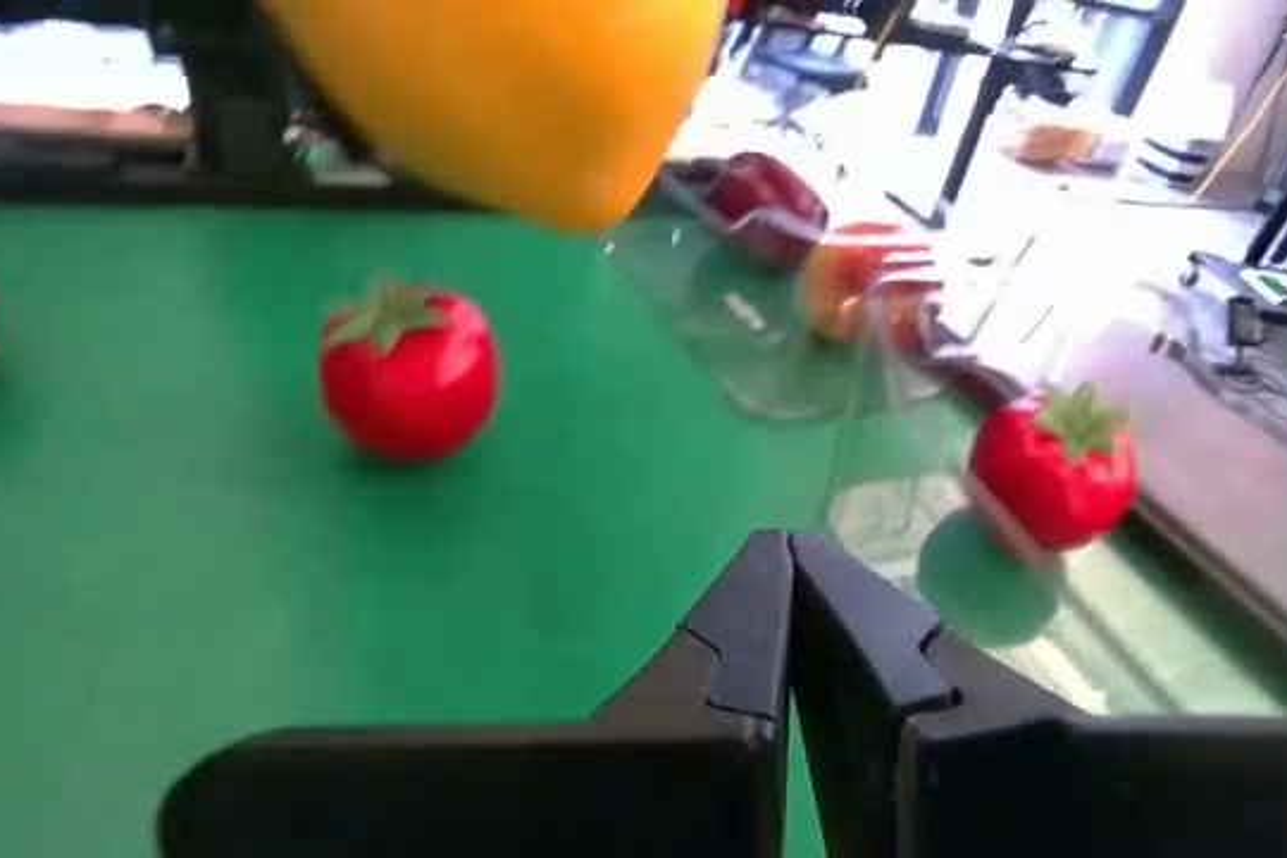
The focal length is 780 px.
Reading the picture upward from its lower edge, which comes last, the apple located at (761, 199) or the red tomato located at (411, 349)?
the apple

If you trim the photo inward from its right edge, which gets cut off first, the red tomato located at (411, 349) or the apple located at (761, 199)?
the apple

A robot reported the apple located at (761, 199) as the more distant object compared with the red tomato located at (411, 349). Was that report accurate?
yes

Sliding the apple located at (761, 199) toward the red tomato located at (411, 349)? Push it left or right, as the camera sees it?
left

